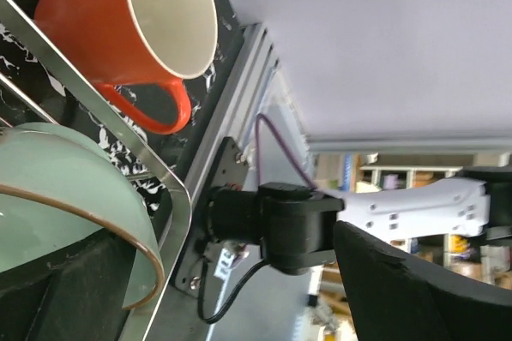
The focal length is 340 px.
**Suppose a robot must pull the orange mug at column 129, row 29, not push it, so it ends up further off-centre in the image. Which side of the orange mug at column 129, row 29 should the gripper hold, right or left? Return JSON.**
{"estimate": "left"}

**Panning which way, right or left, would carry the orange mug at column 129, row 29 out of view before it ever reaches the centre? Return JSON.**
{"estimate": "right"}

